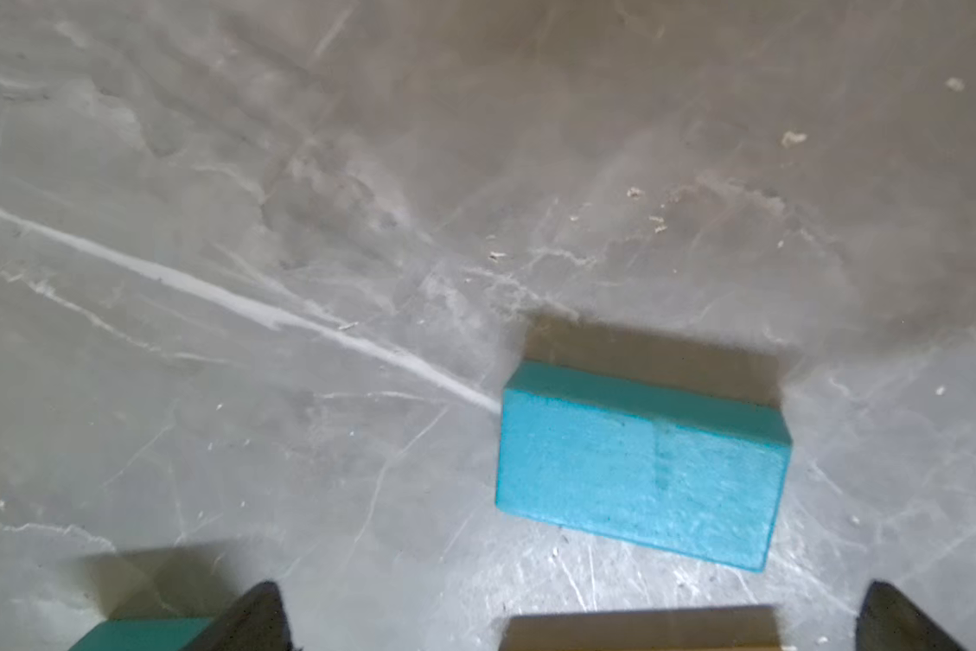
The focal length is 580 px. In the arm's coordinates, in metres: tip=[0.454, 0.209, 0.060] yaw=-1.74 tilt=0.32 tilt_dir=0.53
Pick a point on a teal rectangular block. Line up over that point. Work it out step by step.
Teal rectangular block: pixel (630, 462)
Where the gripper would land: (581, 494)
Gap right in the image ≈ 0.011 m
Gap up in the image ≈ 0.008 m
Image right, in the arm's axes = (cos(yaw), sin(yaw)) = (cos(-1.74), sin(-1.74)) = (-0.168, -0.986)
Image up, in the arm's axes = (-sin(yaw), cos(yaw)) = (0.986, -0.168)
Move = gap right × image right + gap up × image up = 0.011 × (-0.168, -0.986) + 0.008 × (0.986, -0.168) = (0.006, -0.012) m
New position = tip + move = (0.454, 0.209) + (0.006, -0.012) = (0.460, 0.197) m
Distance to move = √(0.006² + (-0.012)²) = 0.013 m
Lined up already (within 0.02 m)? 0.013 < 0.02, so yes
